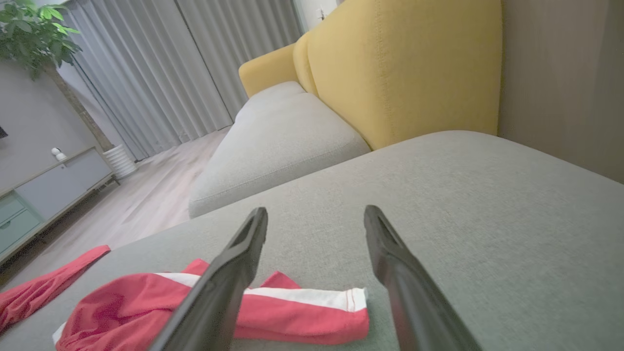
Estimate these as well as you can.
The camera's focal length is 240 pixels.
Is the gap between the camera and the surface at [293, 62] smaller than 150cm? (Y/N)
N
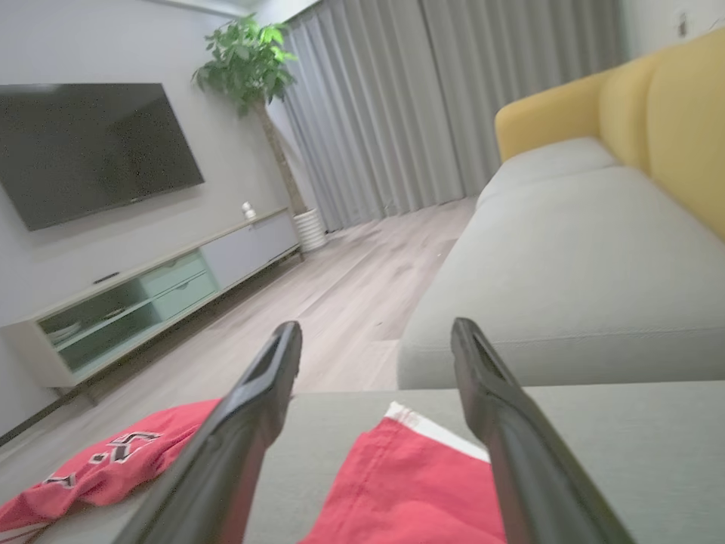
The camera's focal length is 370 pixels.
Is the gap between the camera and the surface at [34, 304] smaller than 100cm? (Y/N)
N
